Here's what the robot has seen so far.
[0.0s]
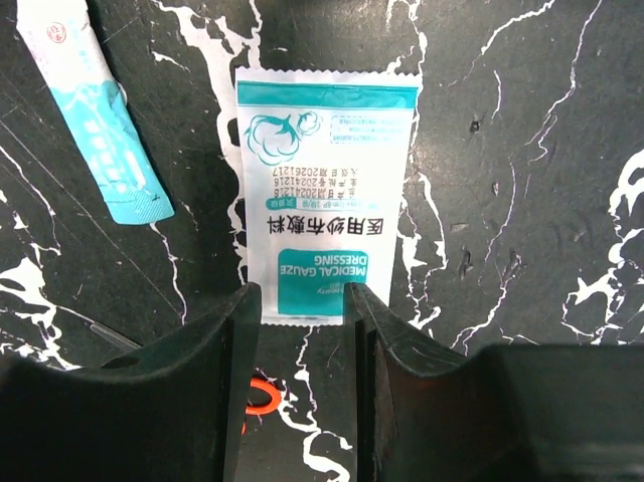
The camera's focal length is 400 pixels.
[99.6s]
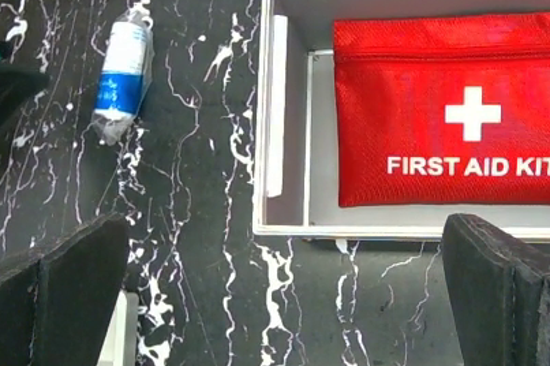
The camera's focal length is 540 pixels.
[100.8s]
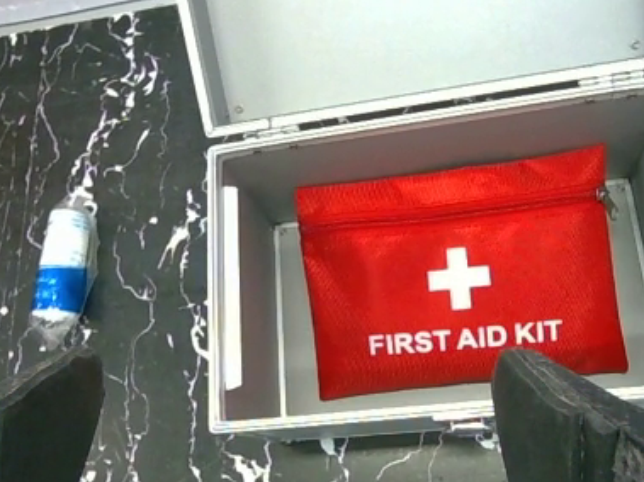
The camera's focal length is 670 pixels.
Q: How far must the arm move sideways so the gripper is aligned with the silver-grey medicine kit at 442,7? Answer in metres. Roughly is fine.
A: 0.07 meters right
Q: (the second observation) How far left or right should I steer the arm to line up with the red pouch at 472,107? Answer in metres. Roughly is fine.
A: 0.12 meters right
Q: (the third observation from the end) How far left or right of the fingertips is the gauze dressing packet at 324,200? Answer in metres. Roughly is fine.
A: 0.01 meters right
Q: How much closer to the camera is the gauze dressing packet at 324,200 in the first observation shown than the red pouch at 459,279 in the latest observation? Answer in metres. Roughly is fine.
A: 0.25 meters
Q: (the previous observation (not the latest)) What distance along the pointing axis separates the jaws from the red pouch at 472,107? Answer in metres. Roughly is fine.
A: Around 0.18 meters
